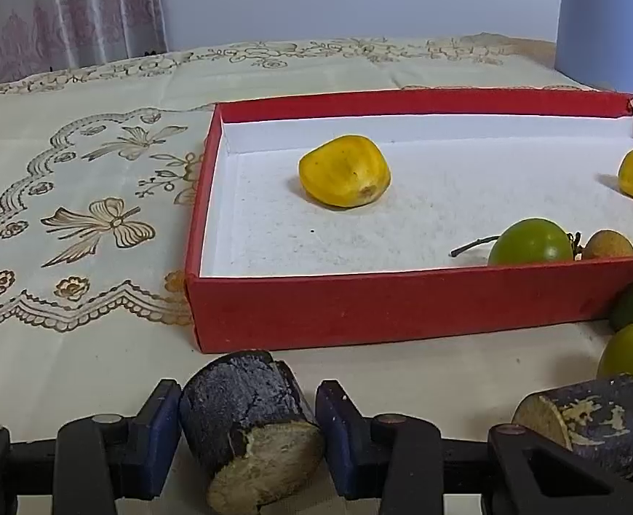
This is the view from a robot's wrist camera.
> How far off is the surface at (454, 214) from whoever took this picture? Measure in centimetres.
27.1 centimetres
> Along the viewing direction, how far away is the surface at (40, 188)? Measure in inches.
12.6 inches
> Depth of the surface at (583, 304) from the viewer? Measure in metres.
0.194 metres
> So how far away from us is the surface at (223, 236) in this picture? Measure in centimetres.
26.1 centimetres
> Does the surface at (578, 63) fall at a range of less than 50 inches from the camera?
yes
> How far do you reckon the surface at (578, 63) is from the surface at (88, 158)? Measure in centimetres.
48.3 centimetres
